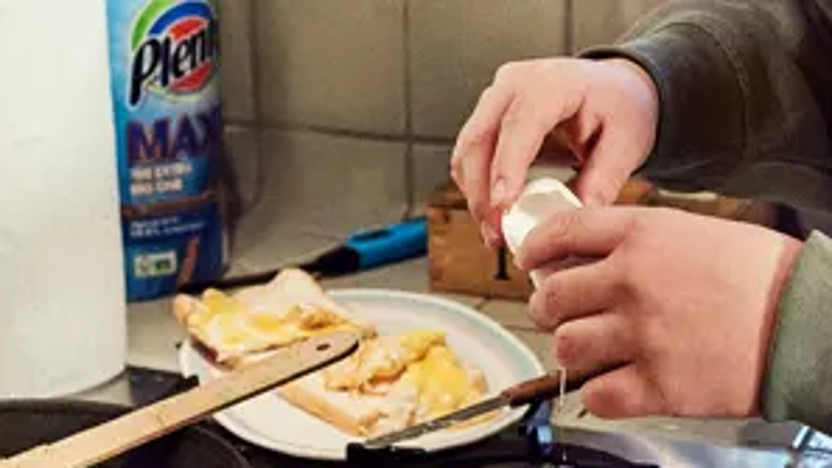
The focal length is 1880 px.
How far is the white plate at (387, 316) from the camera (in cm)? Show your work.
Endpoints: (181, 371), (522, 339)
Real size ~ 21.1 cm
Apparent size = sqrt((522 - 181)**2 + (371 - 339)**2) = 342 px
Distance from the camera = focal length * real size / apparent size = 1880 * 21.1 / 342 = 116.0 cm
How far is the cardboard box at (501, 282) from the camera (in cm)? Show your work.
Endpoints: (426, 231), (780, 226)
Real size ~ 25.2 cm
Apparent size = sqrt((780 - 426)**2 + (231 - 226)**2) = 354 px
Distance from the camera = focal length * real size / apparent size = 1880 * 25.2 / 354 = 133.8 cm
